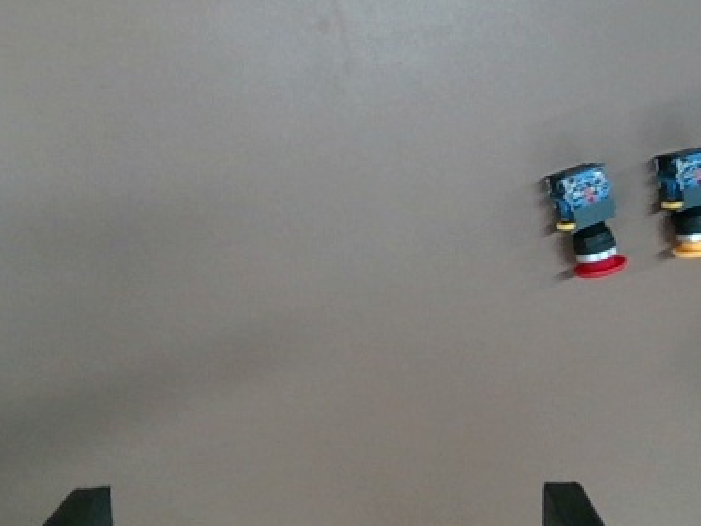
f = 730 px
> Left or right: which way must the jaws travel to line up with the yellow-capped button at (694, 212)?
right
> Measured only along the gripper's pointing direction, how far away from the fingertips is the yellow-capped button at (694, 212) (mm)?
372 mm
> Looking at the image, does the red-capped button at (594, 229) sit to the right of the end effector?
yes
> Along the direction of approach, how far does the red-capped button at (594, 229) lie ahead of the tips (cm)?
35 cm
